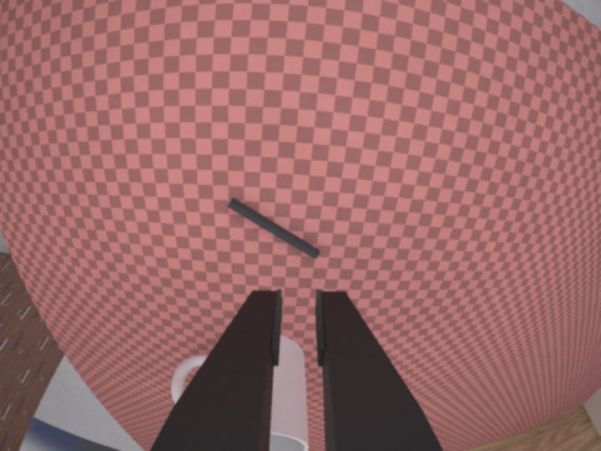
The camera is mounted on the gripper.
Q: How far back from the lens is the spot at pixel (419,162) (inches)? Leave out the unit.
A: 7.0
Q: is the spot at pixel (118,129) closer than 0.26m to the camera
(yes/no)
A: Yes.
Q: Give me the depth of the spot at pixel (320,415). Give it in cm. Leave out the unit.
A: 34.2
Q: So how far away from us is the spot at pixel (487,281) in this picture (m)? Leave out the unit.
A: 0.233
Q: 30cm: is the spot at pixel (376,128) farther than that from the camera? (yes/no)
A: No.
